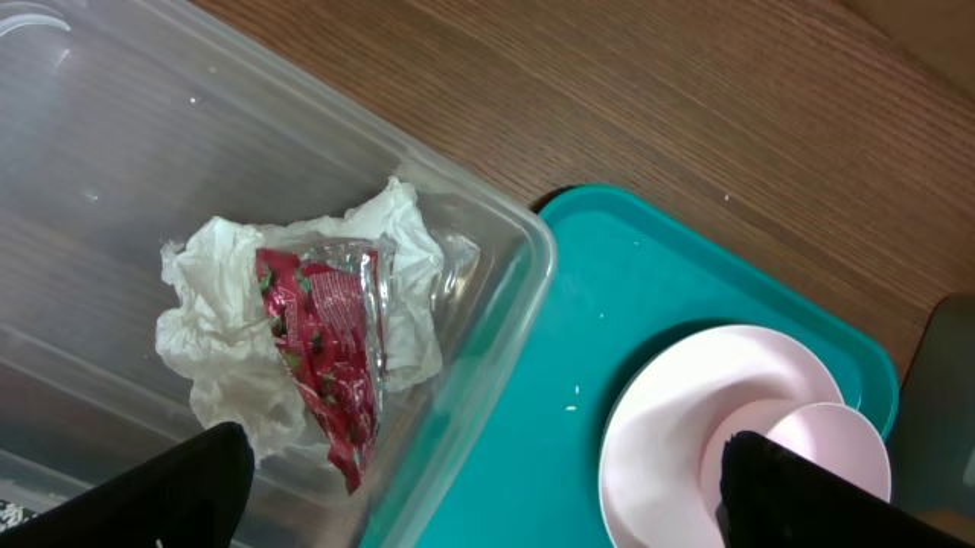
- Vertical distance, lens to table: 12 inches
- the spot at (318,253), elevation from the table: 2 inches
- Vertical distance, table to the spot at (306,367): 2 inches
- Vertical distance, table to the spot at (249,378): 1 inch
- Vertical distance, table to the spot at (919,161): 0 inches
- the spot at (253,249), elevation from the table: 2 inches
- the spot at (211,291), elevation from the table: 2 inches
